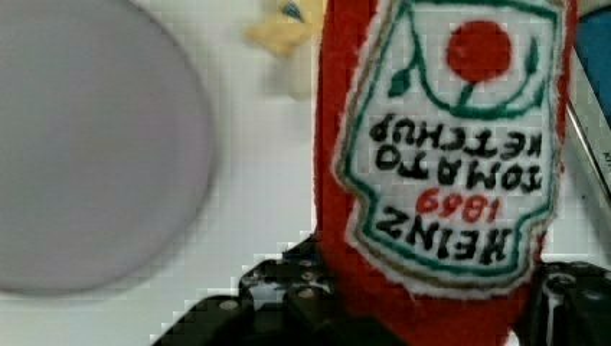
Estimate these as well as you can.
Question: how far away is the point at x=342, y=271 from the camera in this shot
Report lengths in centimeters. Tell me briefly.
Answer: The z-distance from the camera to the point at x=342, y=271 is 12.4 cm.

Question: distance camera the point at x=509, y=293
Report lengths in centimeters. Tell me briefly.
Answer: The point at x=509, y=293 has a depth from the camera of 12.2 cm.

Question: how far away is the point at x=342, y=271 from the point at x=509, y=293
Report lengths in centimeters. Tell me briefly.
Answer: distance from the point at x=509, y=293 to the point at x=342, y=271 is roughly 4.6 cm

